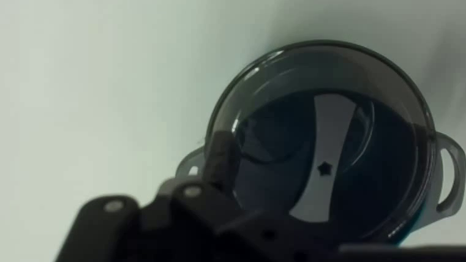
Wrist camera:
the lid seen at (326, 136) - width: 10.9 cm.
